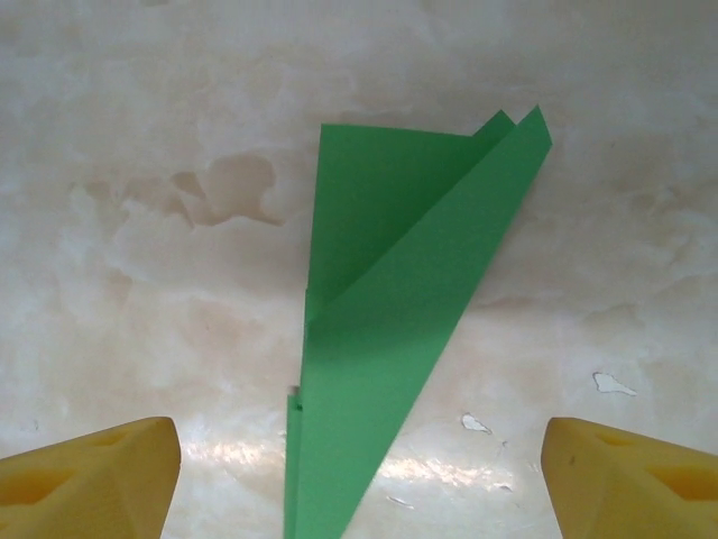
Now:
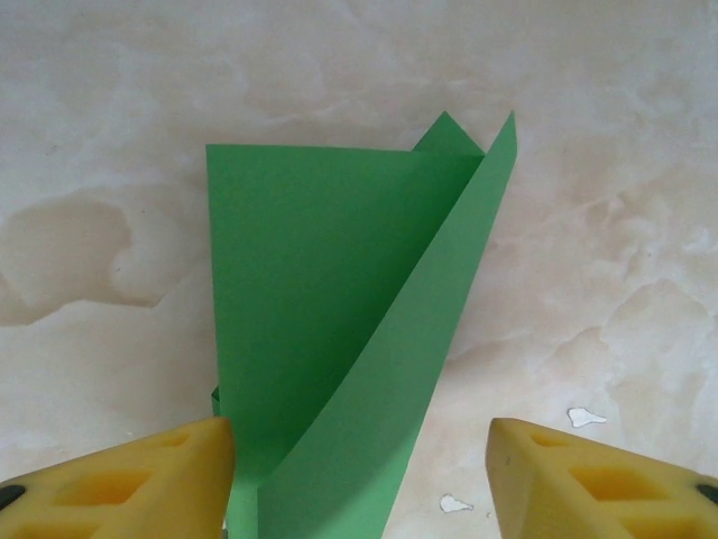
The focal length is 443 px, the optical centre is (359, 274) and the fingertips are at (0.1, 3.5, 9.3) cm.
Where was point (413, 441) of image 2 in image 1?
[439, 349]
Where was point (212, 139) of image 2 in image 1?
[326, 122]
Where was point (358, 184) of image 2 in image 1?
[419, 156]
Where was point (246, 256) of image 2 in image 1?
[337, 196]
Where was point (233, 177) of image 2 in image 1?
[335, 146]
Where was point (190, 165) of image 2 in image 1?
[312, 138]
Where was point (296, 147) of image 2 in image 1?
[379, 129]
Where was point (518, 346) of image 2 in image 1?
[548, 305]
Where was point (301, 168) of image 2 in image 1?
[380, 143]
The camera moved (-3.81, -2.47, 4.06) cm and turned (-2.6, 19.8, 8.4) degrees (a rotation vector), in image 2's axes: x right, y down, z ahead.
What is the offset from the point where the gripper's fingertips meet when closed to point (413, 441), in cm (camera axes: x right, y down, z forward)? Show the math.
In image 1: (439, 349)
Lens distortion: small
Corrected for the turn = (439, 349) rotated by (2.6, -19.8, -8.4) degrees = (293, 327)
Parallax in x = 293 - 413 = -120 px
Pixels from centre = 293 - 359 = -66 px
Depth = (focal length * move right - pixels from centre * move ahead) / parallax = (443 * (-3.81) - (-66) * 4.06) / (-120) = (-1687.83 - (-267.96)) / (-120) = -1419.87 / (-120) = 11.8 cm
Right of the camera = (x - centre x) * depth / focal length = (413 - 359) * 11.8 / 443 = 1.4 cm
Down from the camera = (y - centre y) * depth / focal length = (441 - 274) * 11.8 / 443 = 4.4 cm
Offset = (right, down, depth) - fingertips = (1.4, 4.4, 11.8) - (0.1, 3.5, 9.3) = (1.3, 0.9, 2.5) cm
Would the fingertips close on that exact spot? no
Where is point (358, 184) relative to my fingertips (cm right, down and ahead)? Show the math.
In image 1: (419, 156)
Lens distortion: small
Corrected for the turn = (419, 156) rotated by (2.6, -19.8, -8.4) degrees = (244, 135)
Parallax in x = 244 - 358 = -114 px
Pixels from centre = 244 - 359 = -115 px
Depth = (focal length * move right - pixels from centre * move ahead) / parallax = (443 * (-3.81) - (-115) * 4.06) / (-114) = (-1687.83 - (-466.9)) / (-114) = -1220.93 / (-114) = 10.7 cm
Right of the camera = (x - centre x) * depth / focal length = (358 - 359) * 10.7 / 443 = 0.0 cm
Down from the camera = (y - centre y) * depth / focal length = (184 - 274) * 10.7 / 443 = -2.2 cm
Offset = (right, down, depth) - fingertips = (0.0, -2.2, 10.7) - (0.1, 3.5, 9.3) = (-0.1, -5.7, 1.4) cm
Would the fingertips close on that exact spot? no
